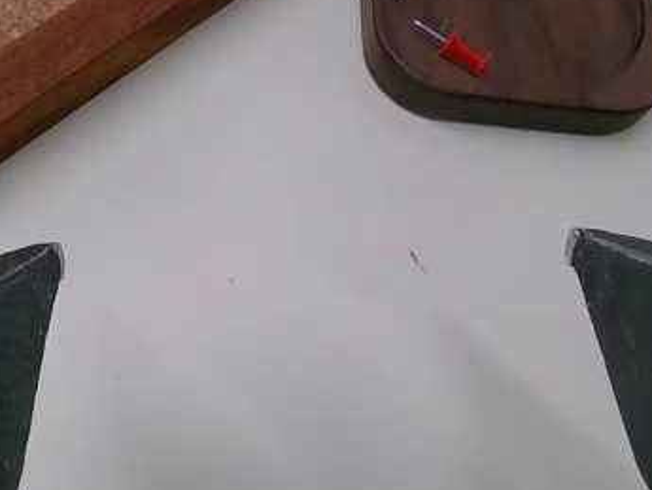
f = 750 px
Q1. From this vantage point, how far off is the tray @ x=607, y=70 in centimetres? Digits only.
A1. 22.0

Q2. What's the camera depth reading for the red pin @ x=456, y=52 in centimetres? Digits only.
A2. 20.4

Q3. What's the z-distance of point x=297, y=267 from the camera in centimetres? Digits only.
A3. 18.3

Q4. How far does point x=358, y=394 sit from the tray @ x=607, y=70 in centimetres? Digits only.
A4. 12.1

Q5. Is point x=199, y=260 more than 9 centimeters from where the picture was taken? True or false?
A5. True

Q6. is the camera less than 7.1 centimeters away from point x=150, y=481
True or false?
A6. False

Q7. Let me know the depth of point x=358, y=394. Give it in centimetres. Digits only.
A7. 17.3

